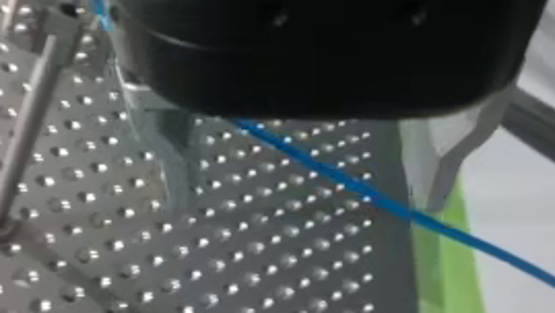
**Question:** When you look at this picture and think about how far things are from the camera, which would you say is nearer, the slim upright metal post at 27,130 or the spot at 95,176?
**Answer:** slim upright metal post at 27,130

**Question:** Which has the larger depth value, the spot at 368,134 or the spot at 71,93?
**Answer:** spot at 368,134

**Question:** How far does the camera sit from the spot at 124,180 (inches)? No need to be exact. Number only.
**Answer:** 12

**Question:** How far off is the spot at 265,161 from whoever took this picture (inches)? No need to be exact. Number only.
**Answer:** 15

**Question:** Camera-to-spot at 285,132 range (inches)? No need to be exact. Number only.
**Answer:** 16

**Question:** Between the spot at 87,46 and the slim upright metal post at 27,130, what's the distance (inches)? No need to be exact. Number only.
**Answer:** 2

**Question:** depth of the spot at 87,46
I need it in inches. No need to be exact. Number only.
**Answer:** 8

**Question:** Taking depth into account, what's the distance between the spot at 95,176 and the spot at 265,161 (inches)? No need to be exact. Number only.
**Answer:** 4

